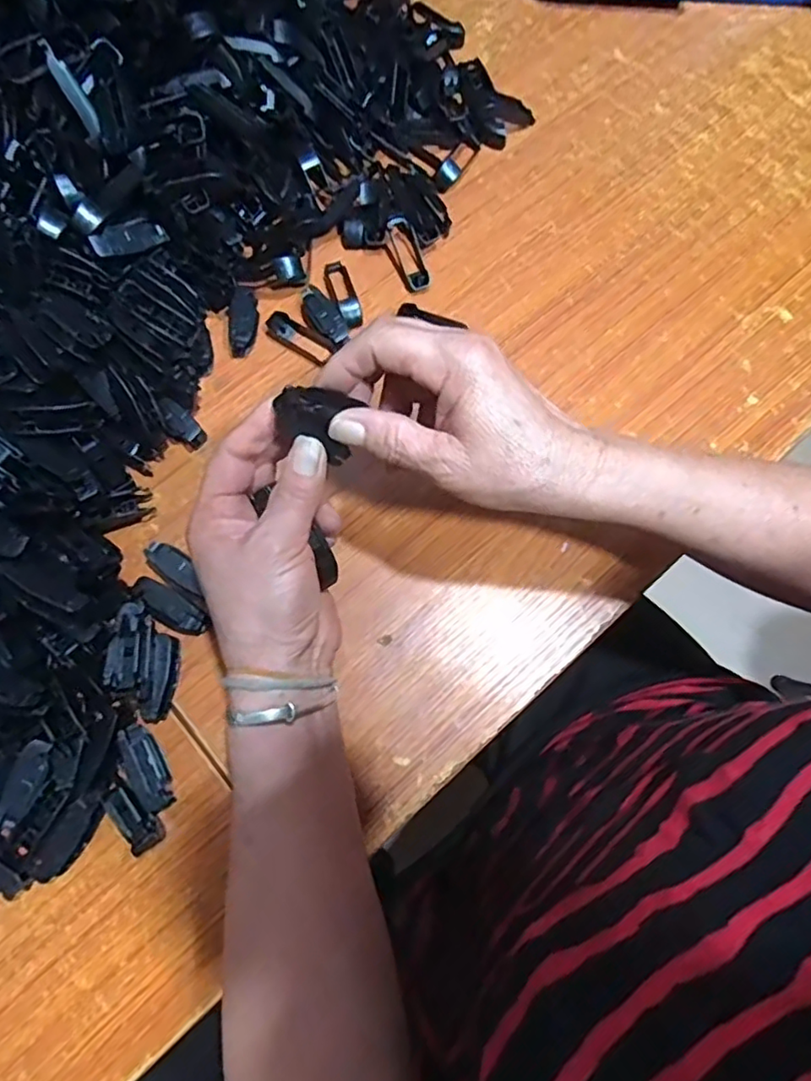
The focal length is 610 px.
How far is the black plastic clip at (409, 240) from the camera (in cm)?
45.1
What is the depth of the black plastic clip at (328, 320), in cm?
43.0
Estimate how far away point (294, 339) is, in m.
0.428
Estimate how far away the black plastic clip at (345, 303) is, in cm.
44.2
